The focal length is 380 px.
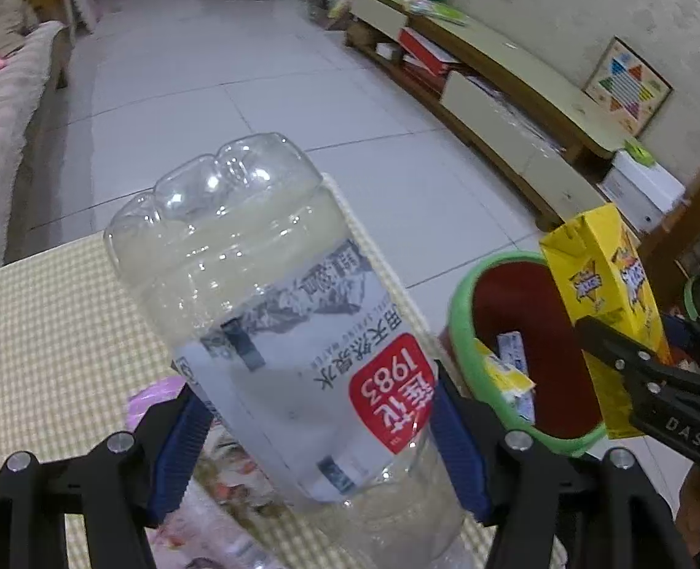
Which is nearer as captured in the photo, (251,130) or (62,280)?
(62,280)

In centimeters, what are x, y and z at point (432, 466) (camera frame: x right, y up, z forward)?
(2.6, -5.6, 10.6)

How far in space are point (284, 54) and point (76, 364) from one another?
186.9 cm

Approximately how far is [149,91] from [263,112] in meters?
0.562

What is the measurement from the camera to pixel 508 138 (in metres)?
1.211

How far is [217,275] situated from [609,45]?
64.69 inches

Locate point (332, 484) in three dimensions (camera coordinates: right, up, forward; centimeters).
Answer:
(-0.4, -5.2, 8.9)

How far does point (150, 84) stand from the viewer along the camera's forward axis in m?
1.348

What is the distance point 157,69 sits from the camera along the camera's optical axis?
1440 mm

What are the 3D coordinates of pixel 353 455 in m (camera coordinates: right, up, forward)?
(0.001, -0.044, 0.092)

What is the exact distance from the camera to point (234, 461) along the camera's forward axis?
0.218 meters

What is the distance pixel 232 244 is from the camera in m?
0.088

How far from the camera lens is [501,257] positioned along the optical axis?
418 millimetres

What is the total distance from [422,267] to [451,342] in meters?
0.682

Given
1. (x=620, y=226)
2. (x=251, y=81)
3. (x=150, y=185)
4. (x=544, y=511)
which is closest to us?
(x=544, y=511)

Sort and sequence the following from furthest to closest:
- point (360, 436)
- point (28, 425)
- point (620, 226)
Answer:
point (28, 425)
point (620, 226)
point (360, 436)

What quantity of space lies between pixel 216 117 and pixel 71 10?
68.61 inches

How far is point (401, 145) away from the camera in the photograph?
1335mm

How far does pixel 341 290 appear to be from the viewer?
95 mm

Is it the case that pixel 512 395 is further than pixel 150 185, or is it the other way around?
pixel 150 185

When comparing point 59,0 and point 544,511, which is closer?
point 544,511

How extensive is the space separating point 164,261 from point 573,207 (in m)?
1.300
